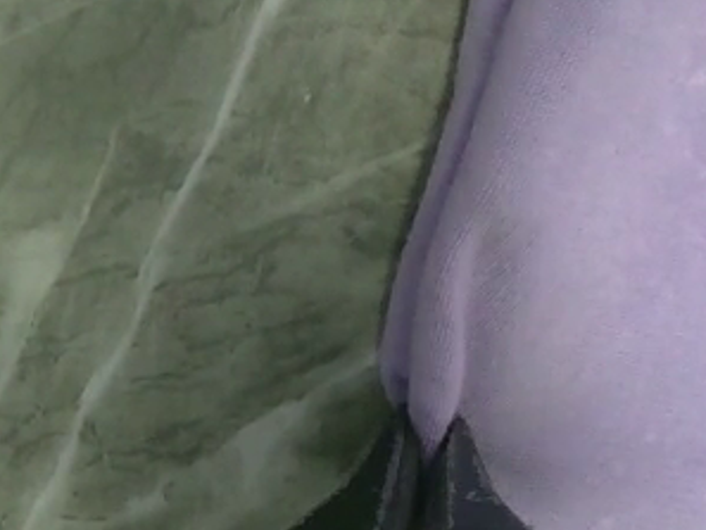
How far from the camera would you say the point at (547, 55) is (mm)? Roughly 127 millimetres
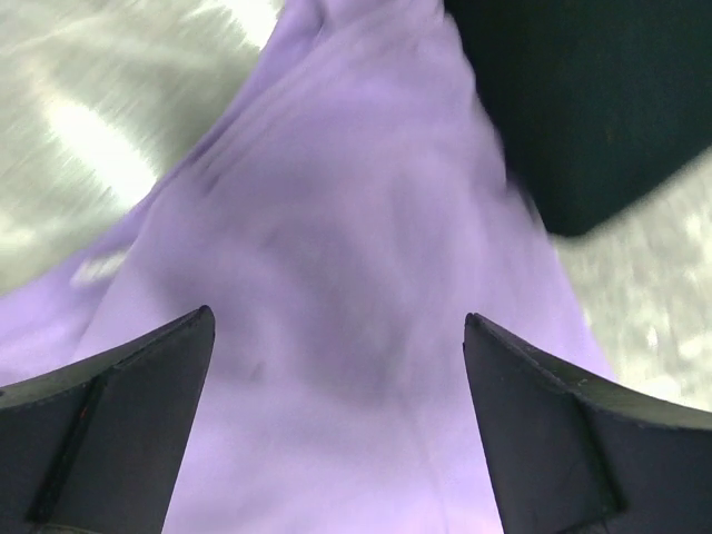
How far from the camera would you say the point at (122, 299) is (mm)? Roughly 158 millimetres
